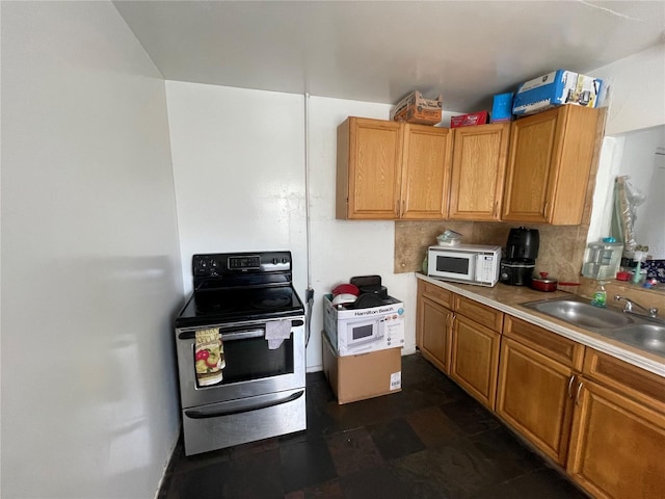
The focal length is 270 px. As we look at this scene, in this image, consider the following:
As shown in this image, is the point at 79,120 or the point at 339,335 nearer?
the point at 79,120

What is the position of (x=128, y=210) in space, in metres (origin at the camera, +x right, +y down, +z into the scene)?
(-0.94, -0.18, 1.24)

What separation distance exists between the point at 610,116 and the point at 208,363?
2.92 metres

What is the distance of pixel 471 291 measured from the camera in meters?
2.03

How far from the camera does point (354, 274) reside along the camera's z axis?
8.27 feet

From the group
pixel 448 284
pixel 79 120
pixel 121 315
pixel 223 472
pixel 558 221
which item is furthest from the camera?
pixel 448 284

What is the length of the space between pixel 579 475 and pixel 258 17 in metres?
2.80

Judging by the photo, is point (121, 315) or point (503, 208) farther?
point (503, 208)

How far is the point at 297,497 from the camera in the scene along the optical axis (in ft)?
4.61

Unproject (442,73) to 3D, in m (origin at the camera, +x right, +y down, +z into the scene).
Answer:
(0.74, -1.19, 1.82)

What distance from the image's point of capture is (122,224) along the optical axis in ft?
3.85

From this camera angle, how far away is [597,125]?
5.87 feet

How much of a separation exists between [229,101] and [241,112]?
4.5 inches

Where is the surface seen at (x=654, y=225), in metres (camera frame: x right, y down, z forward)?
(2.14, -0.16, 1.80)

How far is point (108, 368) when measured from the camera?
40.3 inches

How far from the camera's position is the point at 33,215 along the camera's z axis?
0.71 metres

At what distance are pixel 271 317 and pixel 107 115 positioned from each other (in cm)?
122

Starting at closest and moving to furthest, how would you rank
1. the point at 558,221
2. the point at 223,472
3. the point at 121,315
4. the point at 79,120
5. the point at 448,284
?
the point at 79,120 → the point at 121,315 → the point at 223,472 → the point at 558,221 → the point at 448,284

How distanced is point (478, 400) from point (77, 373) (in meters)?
2.36

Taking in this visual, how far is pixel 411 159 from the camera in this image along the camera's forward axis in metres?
2.18

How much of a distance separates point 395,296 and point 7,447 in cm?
244

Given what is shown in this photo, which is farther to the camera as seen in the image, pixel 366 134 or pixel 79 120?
pixel 366 134

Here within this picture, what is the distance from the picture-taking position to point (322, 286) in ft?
7.97
